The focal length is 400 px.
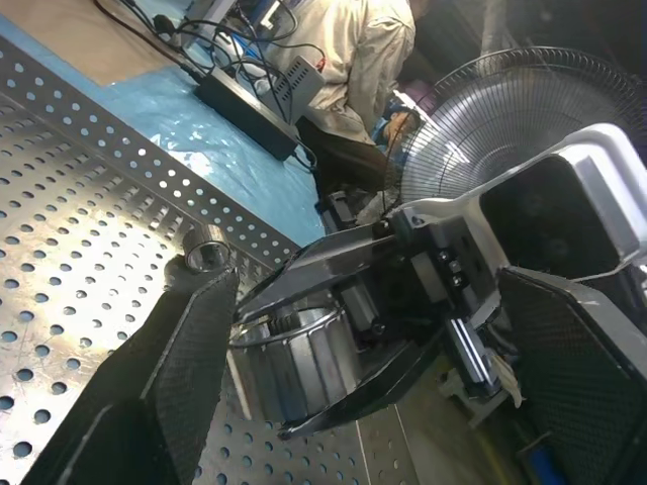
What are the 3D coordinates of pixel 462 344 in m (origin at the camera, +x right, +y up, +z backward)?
(0.053, -0.037, -0.147)

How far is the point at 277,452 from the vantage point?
0.755ft

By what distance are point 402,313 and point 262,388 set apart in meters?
0.069

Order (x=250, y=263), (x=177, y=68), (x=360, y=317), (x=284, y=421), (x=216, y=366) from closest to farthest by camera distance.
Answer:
(x=216, y=366), (x=284, y=421), (x=360, y=317), (x=250, y=263), (x=177, y=68)

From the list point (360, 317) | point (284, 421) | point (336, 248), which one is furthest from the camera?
point (360, 317)

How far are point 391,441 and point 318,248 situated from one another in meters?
0.213

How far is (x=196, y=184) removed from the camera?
36.4 centimetres

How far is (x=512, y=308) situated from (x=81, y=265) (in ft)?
0.781

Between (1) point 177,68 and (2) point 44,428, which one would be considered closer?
(2) point 44,428

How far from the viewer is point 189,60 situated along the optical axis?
80.7cm

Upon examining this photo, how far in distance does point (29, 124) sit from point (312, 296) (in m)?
0.308

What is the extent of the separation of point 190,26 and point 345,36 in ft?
1.967

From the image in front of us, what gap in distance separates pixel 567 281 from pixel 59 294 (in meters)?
0.234

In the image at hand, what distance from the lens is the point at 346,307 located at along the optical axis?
0.531ft

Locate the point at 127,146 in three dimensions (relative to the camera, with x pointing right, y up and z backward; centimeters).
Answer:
(-16.9, 8.8, -34.2)

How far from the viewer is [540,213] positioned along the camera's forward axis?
0.132 metres

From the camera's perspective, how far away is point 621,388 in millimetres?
62

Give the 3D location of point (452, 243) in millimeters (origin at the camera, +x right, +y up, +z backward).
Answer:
(49, 1, -146)

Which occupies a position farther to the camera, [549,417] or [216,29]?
[216,29]

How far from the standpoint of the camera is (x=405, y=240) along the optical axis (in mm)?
151

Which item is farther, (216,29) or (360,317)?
(216,29)

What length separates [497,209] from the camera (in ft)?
0.478

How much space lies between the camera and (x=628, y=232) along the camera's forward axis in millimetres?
119
